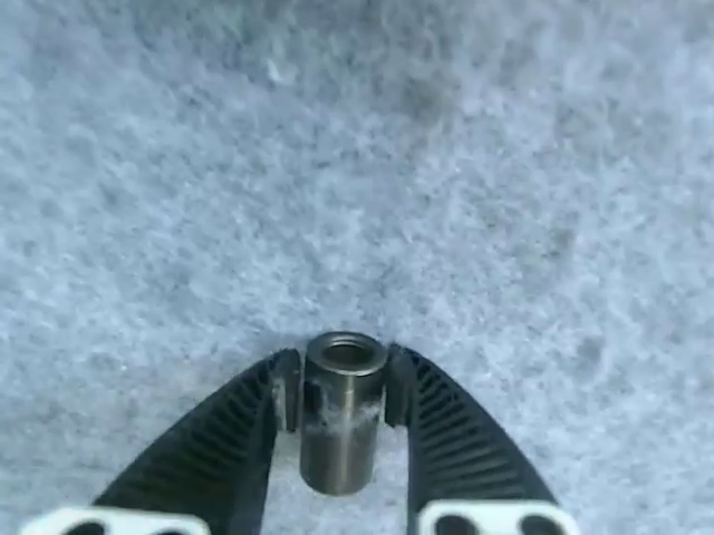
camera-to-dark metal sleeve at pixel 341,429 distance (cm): 10.7
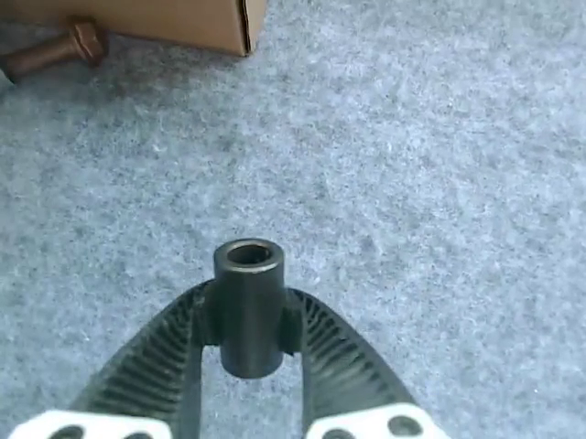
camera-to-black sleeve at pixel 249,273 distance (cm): 10.2
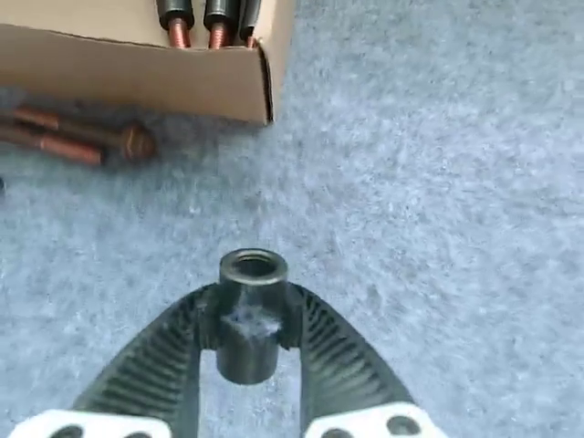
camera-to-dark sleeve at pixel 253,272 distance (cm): 11.6
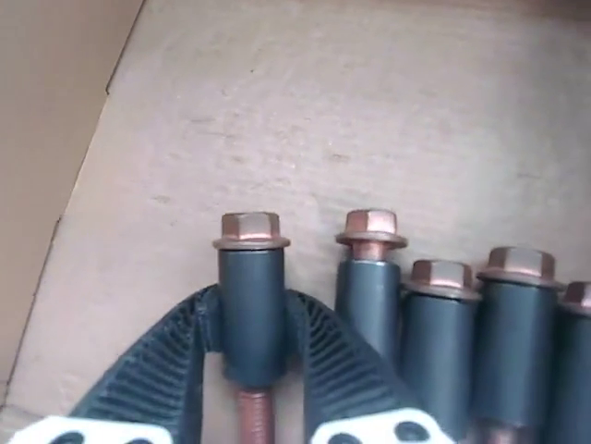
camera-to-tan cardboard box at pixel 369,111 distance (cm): 15.2
